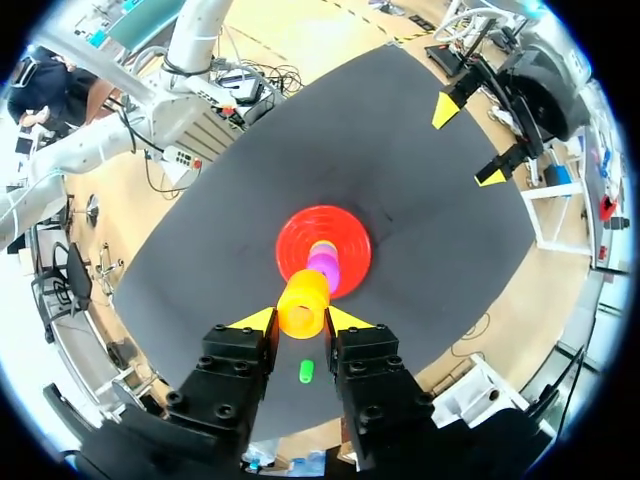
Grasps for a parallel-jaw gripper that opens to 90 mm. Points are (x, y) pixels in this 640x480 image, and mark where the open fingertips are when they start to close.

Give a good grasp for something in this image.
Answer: [[296, 367], [318, 371]]

